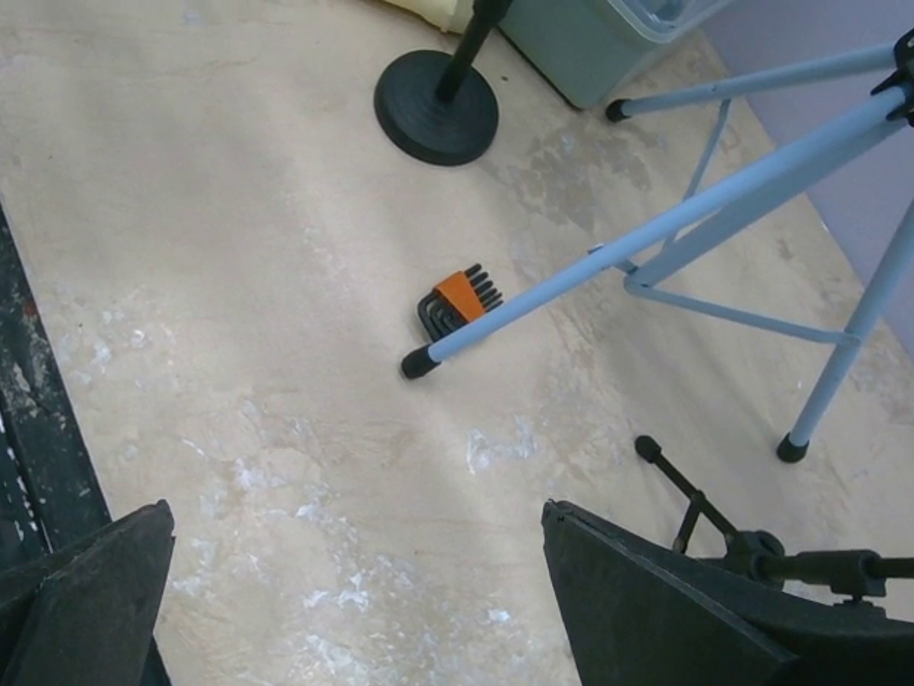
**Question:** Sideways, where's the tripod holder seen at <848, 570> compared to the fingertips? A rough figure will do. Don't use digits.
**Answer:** right by twenty-five centimetres

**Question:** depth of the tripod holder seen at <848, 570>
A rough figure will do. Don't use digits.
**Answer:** thirty-three centimetres

